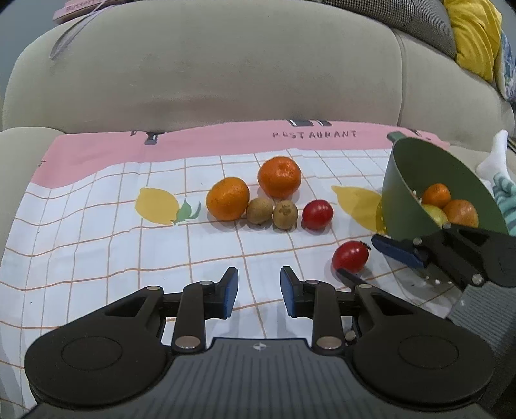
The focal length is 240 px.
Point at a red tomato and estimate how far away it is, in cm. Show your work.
Pixel: (318, 214)
Opposite edges: (316, 232), (318, 199)
Size in pixels = √((318 − 316)² + (232 − 199)²) = 33 px
Physical size ≈ 3.3 cm
Distance = focal length × physical size / size in pixels = 240 × 3.3 / 33 = 24.0 cm
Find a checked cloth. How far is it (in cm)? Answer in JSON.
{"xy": [97, 232], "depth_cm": 22.3}
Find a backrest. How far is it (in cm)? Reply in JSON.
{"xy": [226, 81], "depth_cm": 38.4}
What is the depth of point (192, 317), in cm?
7.5
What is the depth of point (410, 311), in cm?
6.9
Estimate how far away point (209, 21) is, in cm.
32.5
